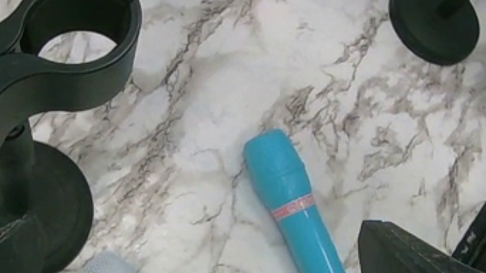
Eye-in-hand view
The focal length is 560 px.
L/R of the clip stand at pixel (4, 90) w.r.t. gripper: Left.
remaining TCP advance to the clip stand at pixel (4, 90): 7.1 centimetres.
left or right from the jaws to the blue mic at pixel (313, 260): Right.
